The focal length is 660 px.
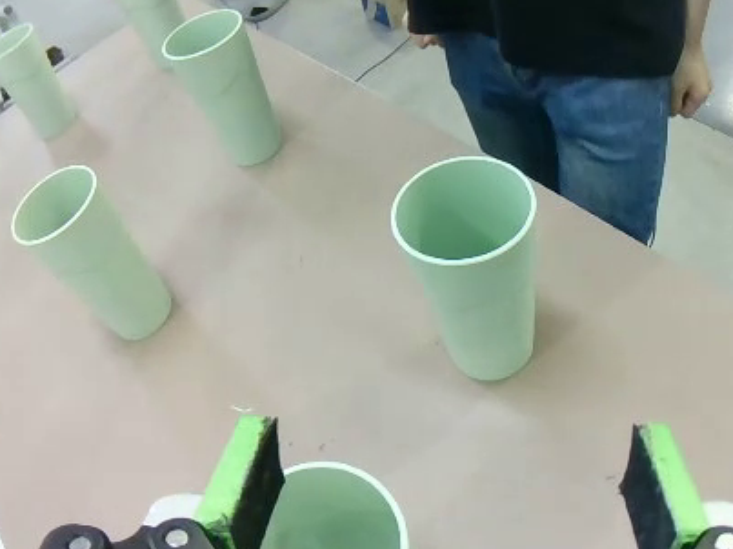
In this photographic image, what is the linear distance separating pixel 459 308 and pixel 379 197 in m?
0.263

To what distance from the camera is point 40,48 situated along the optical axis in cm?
82.3

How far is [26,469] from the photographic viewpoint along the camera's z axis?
55.3 centimetres

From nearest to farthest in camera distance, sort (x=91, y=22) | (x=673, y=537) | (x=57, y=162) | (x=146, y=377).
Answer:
(x=673, y=537) → (x=146, y=377) → (x=57, y=162) → (x=91, y=22)

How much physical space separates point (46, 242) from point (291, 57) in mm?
485

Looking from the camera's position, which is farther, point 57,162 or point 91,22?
point 91,22

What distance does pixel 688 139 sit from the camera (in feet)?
5.834

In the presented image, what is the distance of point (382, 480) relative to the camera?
0.467 meters

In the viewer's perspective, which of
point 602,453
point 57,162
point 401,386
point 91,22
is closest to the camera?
point 602,453

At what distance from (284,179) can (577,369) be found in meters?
0.380

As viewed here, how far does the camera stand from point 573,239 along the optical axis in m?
0.553

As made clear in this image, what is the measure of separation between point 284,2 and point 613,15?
255.2cm

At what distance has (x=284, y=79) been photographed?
827 millimetres

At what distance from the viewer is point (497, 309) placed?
1.339 feet

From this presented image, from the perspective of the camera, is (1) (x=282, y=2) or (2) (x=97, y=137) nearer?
(2) (x=97, y=137)

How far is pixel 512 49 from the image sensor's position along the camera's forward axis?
0.724 metres

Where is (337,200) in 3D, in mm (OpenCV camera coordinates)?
(-30, -74, 658)

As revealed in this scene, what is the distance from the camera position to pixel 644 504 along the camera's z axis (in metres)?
0.114

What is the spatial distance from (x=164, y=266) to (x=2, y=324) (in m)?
0.224

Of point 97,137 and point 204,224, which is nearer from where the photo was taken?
point 204,224

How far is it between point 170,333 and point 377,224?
0.740ft

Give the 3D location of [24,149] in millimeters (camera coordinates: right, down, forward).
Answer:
(-536, -186, 916)

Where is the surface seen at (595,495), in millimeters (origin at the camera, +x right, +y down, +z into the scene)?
(156, 154, 416)
